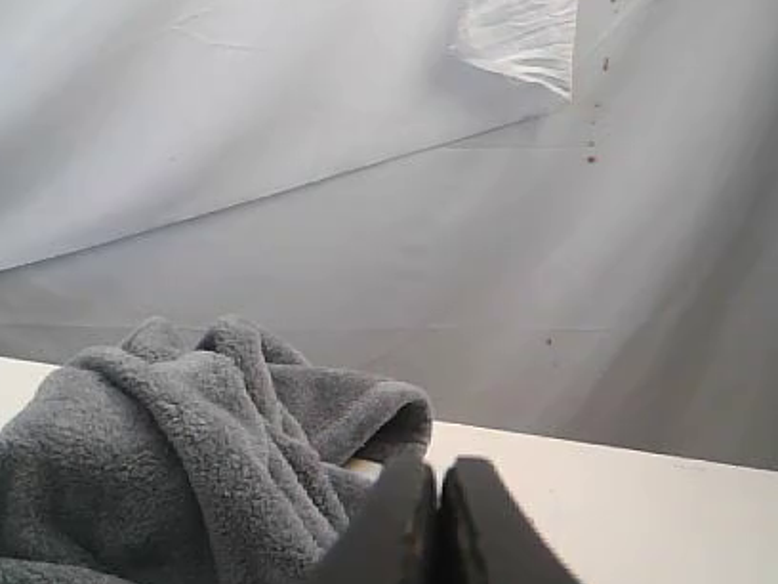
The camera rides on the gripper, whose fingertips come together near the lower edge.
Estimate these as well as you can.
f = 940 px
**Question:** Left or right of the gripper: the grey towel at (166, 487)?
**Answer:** left

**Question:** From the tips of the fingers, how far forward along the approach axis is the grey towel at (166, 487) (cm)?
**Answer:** 28.1

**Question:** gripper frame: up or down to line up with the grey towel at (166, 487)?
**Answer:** down

